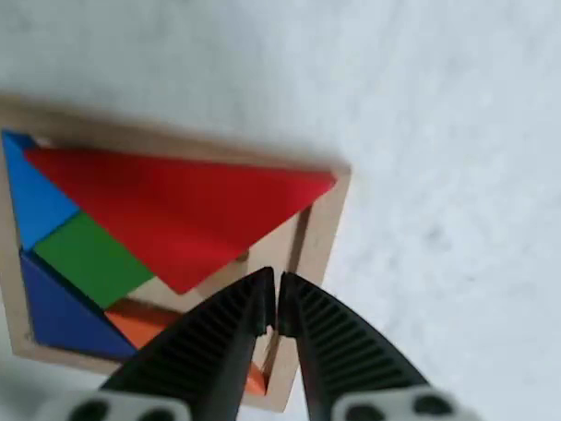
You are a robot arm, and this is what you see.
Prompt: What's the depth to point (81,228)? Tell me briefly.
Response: Maybe 144 millimetres.

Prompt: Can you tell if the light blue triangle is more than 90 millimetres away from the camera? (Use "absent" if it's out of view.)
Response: yes

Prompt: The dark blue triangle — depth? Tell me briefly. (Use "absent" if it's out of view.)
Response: Roughly 167 millimetres from the viewpoint.

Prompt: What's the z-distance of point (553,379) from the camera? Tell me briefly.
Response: Close to 166 millimetres.

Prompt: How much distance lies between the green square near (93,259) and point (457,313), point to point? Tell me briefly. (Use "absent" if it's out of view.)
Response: It comes to 135 millimetres.

